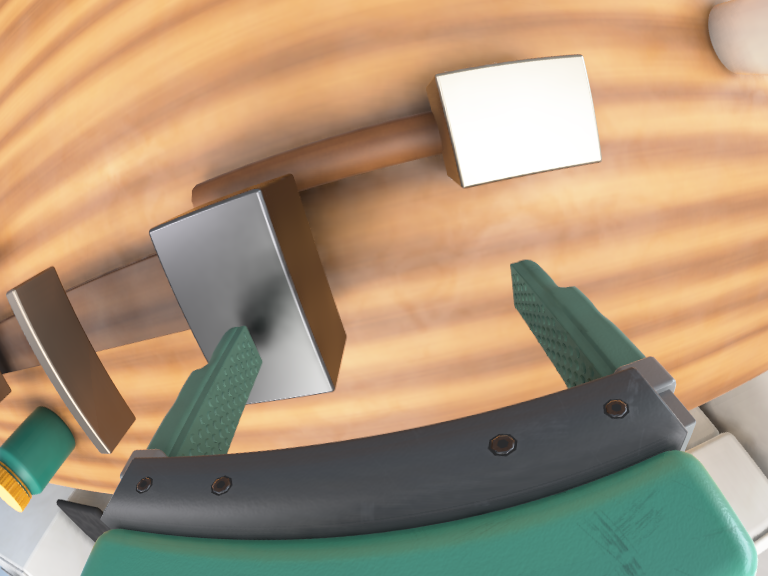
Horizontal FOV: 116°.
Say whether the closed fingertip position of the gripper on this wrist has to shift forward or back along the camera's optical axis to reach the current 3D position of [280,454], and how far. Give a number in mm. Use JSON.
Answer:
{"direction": "back", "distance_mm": 88}

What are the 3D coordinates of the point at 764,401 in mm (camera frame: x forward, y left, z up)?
(848, -1409, -420)

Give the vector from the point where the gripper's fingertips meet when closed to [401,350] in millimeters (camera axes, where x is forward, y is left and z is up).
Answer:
(123, -15, -34)

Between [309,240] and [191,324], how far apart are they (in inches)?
2.86

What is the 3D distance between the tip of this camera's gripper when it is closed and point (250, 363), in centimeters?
5.7

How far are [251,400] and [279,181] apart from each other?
0.357 feet

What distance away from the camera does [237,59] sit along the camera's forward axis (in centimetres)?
19.7

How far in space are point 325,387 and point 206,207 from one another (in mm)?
97

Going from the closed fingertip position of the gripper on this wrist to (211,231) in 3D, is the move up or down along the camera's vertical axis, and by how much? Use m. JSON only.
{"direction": "up", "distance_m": 0.035}

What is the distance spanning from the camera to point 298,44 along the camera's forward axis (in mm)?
194

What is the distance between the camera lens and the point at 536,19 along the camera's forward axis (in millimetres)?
181

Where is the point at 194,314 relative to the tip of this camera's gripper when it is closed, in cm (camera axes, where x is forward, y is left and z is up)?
(0.8, 8.6, -0.1)

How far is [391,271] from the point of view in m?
0.25

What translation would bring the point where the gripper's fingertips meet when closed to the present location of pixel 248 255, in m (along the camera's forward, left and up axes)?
(-0.004, 0.054, 0.025)

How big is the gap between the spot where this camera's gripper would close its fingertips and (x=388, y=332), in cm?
11.9

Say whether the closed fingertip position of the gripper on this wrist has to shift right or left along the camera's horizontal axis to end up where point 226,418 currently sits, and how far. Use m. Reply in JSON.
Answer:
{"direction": "left", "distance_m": 0.052}

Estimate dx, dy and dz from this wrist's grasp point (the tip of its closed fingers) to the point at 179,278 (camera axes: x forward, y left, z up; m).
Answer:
(0.001, 0.090, 0.016)

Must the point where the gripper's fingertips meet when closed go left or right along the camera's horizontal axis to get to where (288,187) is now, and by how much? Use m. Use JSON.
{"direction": "left", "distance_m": 0.044}

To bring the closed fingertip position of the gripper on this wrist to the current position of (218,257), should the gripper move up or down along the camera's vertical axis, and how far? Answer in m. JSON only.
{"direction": "up", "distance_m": 0.024}

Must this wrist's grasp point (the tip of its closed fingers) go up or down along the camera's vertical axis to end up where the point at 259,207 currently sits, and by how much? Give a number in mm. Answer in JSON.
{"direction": "up", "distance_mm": 43}
